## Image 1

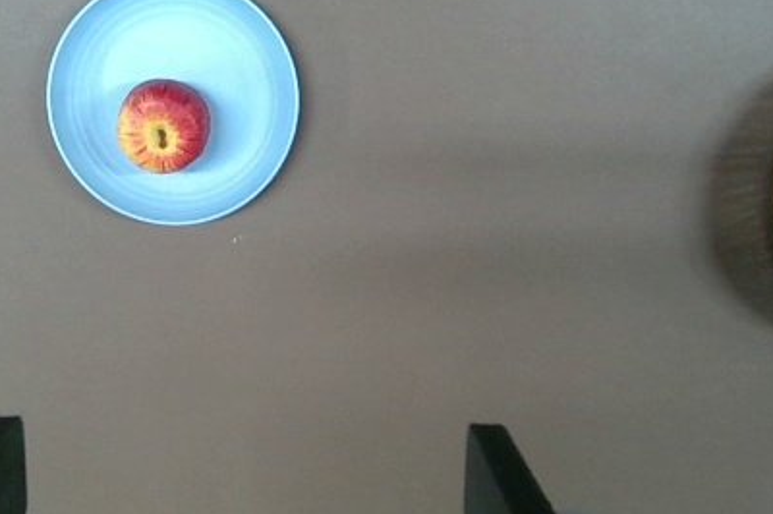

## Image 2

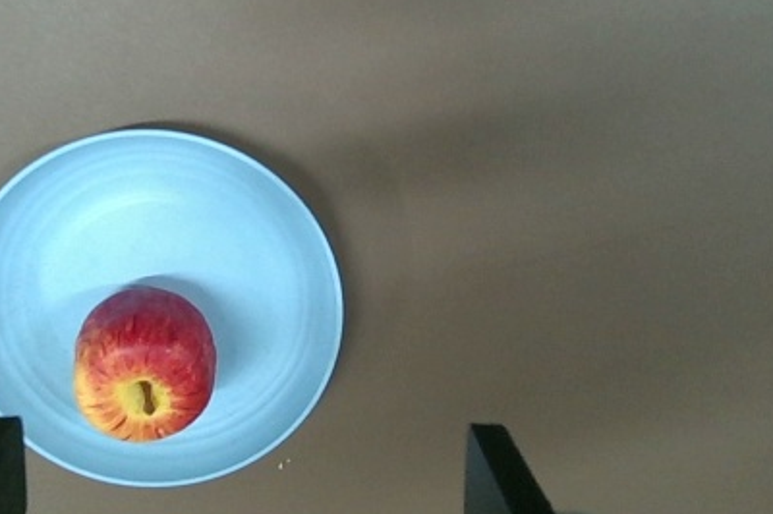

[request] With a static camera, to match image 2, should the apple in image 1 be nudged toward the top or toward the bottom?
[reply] toward the bottom
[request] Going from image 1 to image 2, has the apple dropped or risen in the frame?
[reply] dropped
